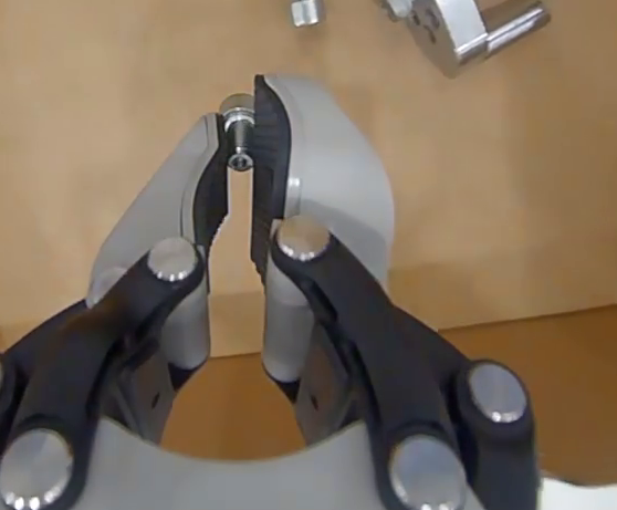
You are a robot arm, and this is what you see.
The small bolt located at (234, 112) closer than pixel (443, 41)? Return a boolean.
true
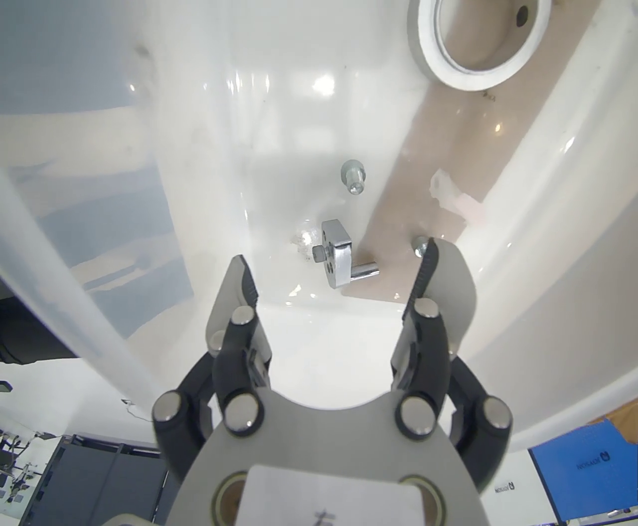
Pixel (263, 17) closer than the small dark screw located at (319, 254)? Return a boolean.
true
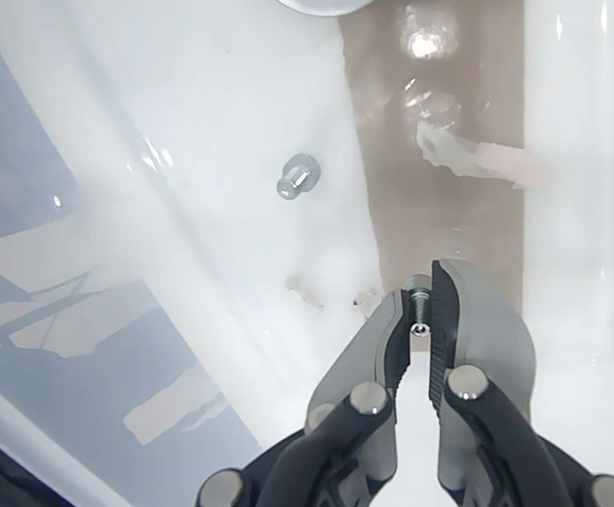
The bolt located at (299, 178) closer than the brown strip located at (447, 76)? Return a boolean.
false
